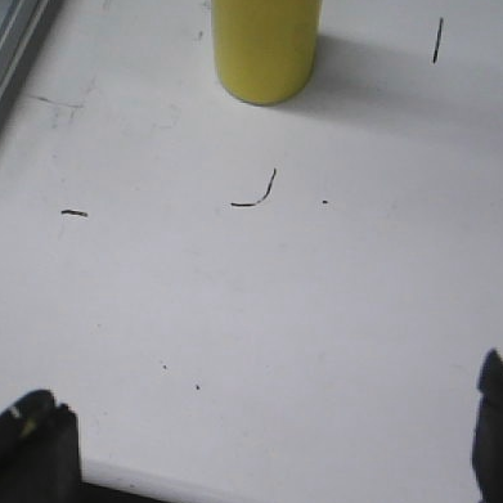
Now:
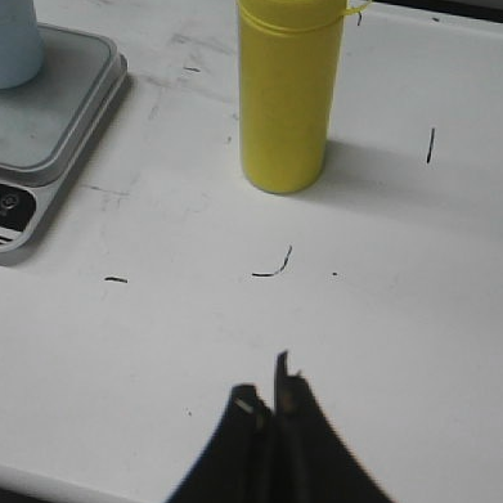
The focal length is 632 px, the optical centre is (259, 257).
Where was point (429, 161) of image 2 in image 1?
[435, 60]
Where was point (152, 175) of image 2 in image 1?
[110, 82]
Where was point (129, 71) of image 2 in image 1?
out of view
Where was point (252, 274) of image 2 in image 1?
[231, 204]
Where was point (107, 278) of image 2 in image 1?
[64, 211]
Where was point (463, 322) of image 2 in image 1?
[469, 255]
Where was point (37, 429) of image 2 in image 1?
out of view
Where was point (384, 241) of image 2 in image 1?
[381, 160]
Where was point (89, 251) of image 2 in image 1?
[41, 178]
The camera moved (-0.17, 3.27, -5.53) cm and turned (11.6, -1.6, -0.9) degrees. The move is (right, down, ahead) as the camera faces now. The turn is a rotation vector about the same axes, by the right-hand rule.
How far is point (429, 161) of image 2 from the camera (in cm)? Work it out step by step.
Same point in image 1: (435, 60)
Lens distortion: small
Corrected for the turn = (435, 60) rotated by (-11.6, 1.6, 0.9) degrees = (449, 196)
Shift in y = 196 - 161 = 35 px
Pixels from centre = 196 - 257 = -61 px
Depth = (focal length * move down - pixels from centre * move ahead) / shift = (632 * 3.27 - (-61) * (-5.53)) / 35 = (2066.64 - 337.33) / 35 = 1729.31 / 35 = 49.4 cm
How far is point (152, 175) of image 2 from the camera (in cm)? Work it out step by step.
Same point in image 1: (110, 82)
Lens distortion: small
Corrected for the turn = (110, 82) rotated by (-11.6, 1.6, 0.9) degrees = (135, 213)
Shift in y = 213 - 175 = 38 px
Pixels from centre = 213 - 257 = -44 px
Depth = (focal length * move down - pixels from centre * move ahead) / shift = (632 * 3.27 - (-44) * (-5.53)) / 38 = (2066.64 - 243.32) / 38 = 1823.32 / 38 = 48.0 cm
